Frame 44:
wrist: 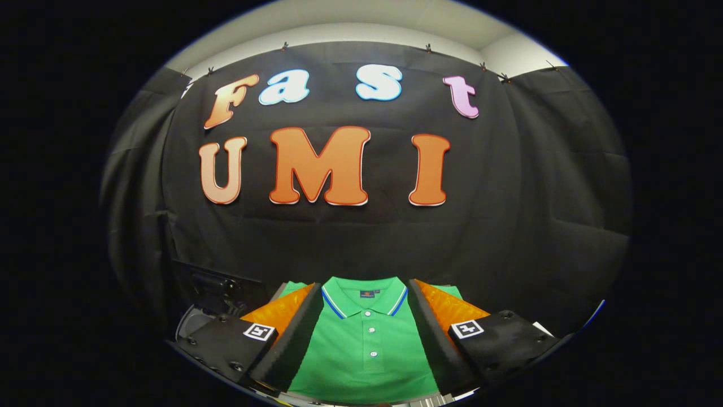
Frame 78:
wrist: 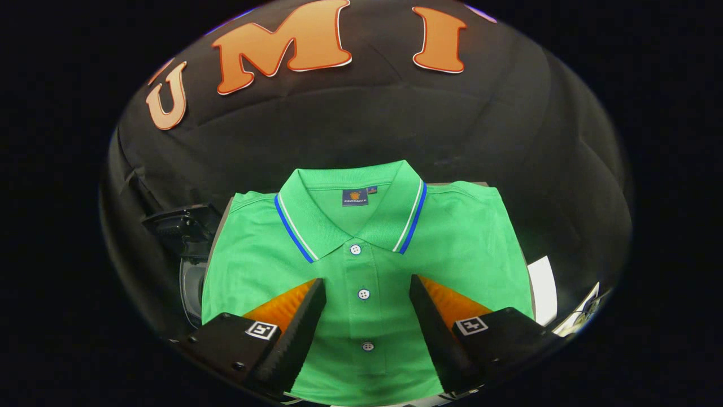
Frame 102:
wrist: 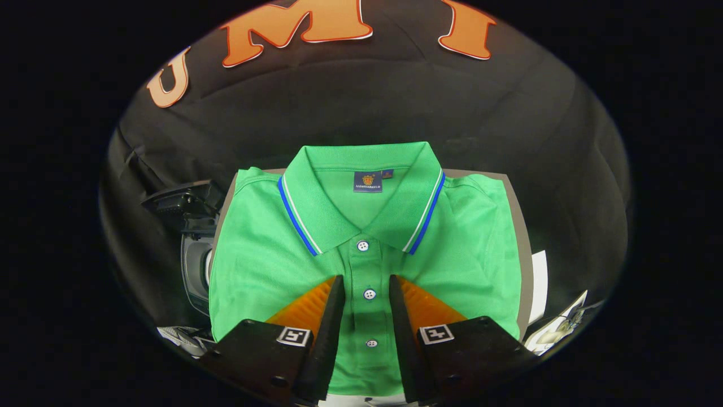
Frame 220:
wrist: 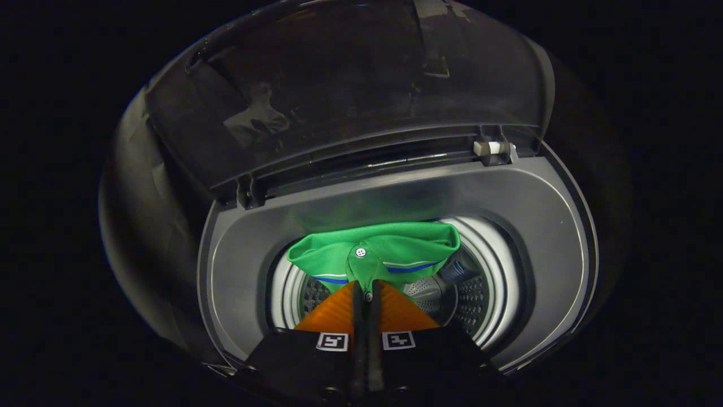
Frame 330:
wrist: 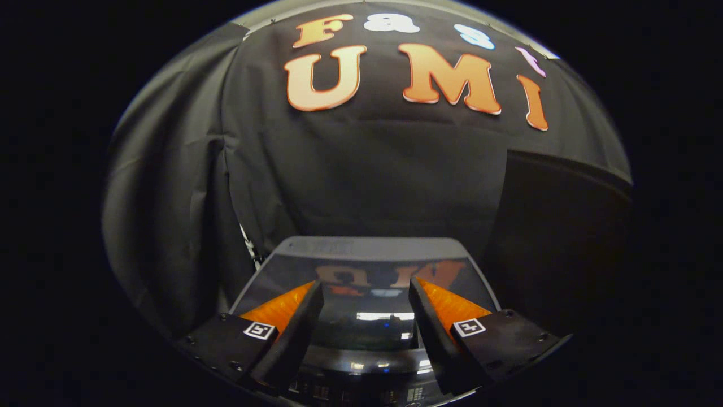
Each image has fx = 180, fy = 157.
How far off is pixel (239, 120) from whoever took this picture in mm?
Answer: Roughly 510 millimeters.
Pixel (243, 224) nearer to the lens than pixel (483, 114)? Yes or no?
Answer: No
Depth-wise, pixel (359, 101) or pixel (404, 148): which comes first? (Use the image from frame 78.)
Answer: Pixel (359, 101) is closer.
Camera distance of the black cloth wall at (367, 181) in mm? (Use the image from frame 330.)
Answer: 618 millimeters.
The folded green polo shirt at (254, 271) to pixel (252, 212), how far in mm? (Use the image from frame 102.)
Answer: My estimate is 72 millimeters.
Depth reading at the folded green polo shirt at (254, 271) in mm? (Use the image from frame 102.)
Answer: About 139 millimeters.
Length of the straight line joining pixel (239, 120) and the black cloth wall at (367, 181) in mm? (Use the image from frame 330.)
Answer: Best guess: 606 millimeters.
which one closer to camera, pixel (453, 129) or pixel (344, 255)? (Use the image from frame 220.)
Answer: Pixel (453, 129) is nearer the lens.
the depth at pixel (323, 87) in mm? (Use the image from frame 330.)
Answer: Maybe 493 millimeters.
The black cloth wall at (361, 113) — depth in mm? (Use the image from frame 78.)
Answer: 475 millimeters or so.
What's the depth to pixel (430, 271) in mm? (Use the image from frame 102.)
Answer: The depth is 140 millimeters.
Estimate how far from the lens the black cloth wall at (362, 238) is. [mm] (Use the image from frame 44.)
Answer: I'd estimate 710 millimeters.
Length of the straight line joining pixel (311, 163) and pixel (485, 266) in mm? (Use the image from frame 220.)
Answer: About 209 millimeters.
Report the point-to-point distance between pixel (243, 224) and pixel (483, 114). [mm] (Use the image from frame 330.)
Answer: Roughly 1049 millimeters.
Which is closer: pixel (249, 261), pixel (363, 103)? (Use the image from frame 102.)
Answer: That would be pixel (249, 261).
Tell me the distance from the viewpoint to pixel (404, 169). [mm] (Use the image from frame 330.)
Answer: About 586 millimeters from the camera.
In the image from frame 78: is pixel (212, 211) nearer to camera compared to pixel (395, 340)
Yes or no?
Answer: No
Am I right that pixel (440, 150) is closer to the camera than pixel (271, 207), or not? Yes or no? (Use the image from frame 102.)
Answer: No
